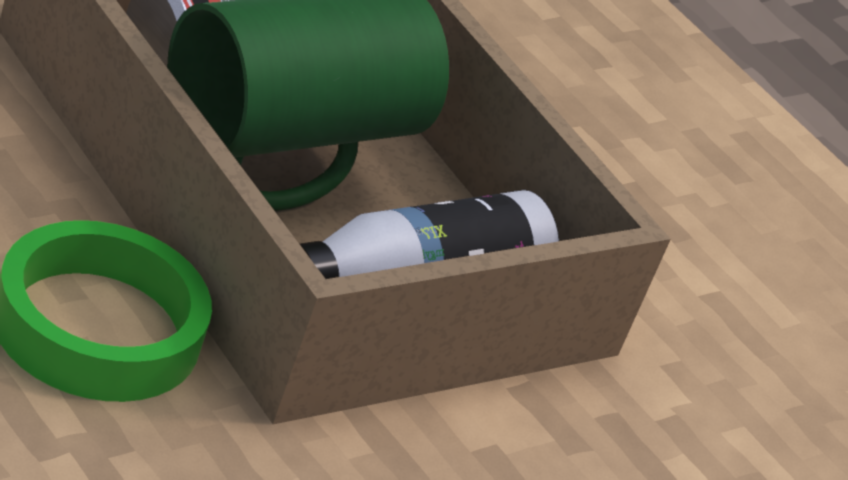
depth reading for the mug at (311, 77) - 116.6 centimeters.
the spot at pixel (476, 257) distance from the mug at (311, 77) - 11.8 centimeters.
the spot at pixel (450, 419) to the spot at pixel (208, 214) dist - 14.6 centimeters.
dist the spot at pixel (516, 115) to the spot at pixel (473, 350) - 14.9 centimeters.
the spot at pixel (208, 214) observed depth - 113.9 centimeters.
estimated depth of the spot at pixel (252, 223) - 110.9 centimeters.
